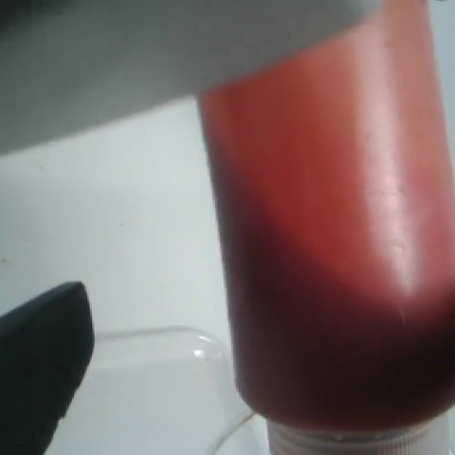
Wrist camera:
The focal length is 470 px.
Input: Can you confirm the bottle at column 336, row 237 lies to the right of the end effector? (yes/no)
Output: Yes.
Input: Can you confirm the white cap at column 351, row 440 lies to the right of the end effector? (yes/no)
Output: Yes.
